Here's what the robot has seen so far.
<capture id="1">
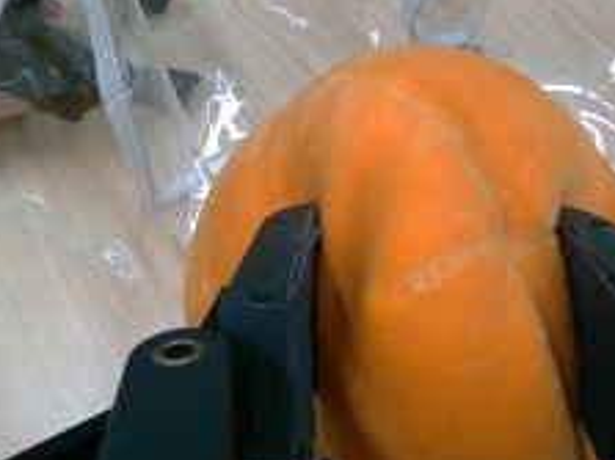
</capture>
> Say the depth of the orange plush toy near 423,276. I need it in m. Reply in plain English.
The orange plush toy near 423,276 is at a depth of 0.084 metres.
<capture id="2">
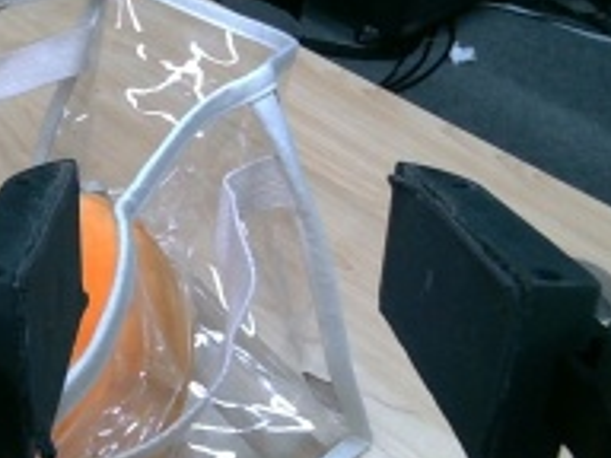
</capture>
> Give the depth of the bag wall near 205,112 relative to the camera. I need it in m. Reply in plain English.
Judging by eye, the bag wall near 205,112 is 0.247 metres from the camera.
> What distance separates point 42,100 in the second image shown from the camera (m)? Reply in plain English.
The photo places point 42,100 in the second image shown at a depth of 0.374 metres.
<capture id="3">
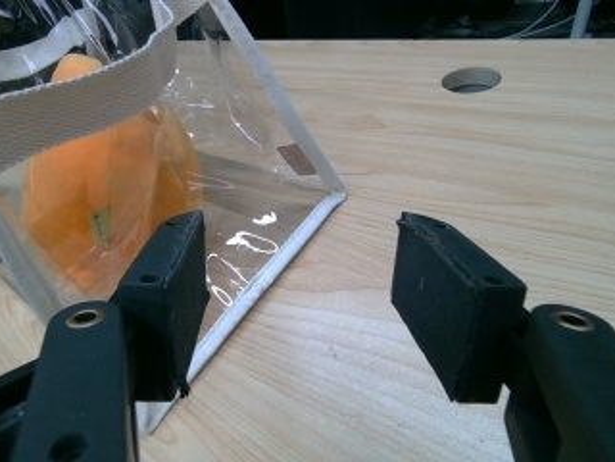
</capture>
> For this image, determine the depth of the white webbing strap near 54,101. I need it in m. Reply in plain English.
The white webbing strap near 54,101 is at a depth of 0.140 metres.
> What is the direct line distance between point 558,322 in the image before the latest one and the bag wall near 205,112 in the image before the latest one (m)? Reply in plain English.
Measured point to point, point 558,322 in the image before the latest one and the bag wall near 205,112 in the image before the latest one are 0.187 metres apart.
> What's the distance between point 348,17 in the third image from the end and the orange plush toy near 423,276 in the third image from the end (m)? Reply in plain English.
The distance of point 348,17 in the third image from the end from the orange plush toy near 423,276 in the third image from the end is about 0.299 metres.
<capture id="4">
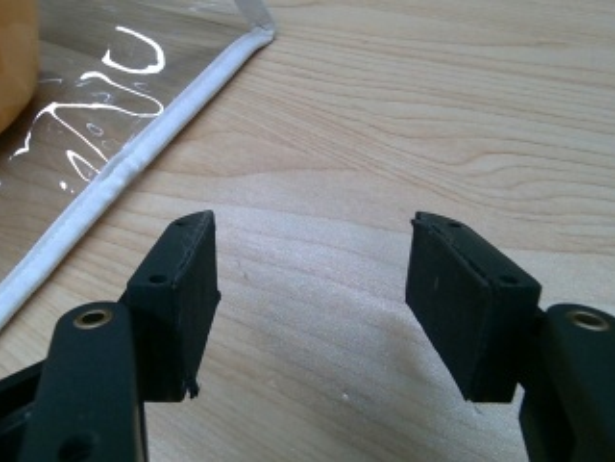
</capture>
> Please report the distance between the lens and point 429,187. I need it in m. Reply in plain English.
From the lens, point 429,187 is about 0.147 metres away.
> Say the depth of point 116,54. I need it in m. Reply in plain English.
Looking through the camera, point 116,54 is about 0.205 metres away.
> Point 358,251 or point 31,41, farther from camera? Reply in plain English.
Between point 358,251 and point 31,41, the greater distance from the camera belongs to point 31,41.
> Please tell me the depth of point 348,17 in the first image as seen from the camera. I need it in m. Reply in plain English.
The camera sees point 348,17 in the first image at a depth of 0.352 metres.
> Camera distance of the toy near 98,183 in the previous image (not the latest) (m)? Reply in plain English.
The camera is separated from the toy near 98,183 in the previous image (not the latest) by 0.207 metres.
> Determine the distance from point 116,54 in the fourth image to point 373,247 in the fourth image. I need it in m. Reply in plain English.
Going straight from point 116,54 in the fourth image to point 373,247 in the fourth image covers 0.167 metres.
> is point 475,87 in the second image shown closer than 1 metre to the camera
No.
